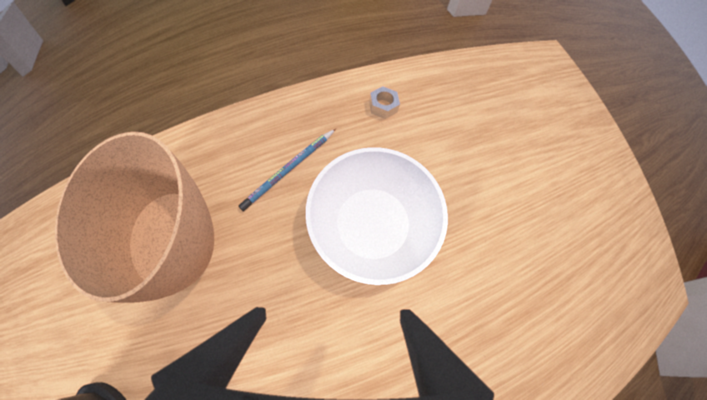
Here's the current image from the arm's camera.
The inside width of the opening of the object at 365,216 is 11.9 centimeters.
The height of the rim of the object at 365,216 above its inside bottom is 3.9 centimeters.
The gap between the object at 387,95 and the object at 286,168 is 4.7 centimeters.
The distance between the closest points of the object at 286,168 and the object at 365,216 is 4.7 centimeters.
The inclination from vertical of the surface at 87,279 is 3°.
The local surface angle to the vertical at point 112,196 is 9°.
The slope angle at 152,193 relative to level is 74°.
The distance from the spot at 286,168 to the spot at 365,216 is 9.5 centimeters.
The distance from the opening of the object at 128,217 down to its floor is 10.2 centimeters.
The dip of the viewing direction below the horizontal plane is 70°.
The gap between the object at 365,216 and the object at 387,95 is 6.8 centimeters.
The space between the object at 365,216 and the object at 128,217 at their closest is 8.8 centimeters.
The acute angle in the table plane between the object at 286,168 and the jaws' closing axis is 45°.
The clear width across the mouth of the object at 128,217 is 13.3 centimeters.
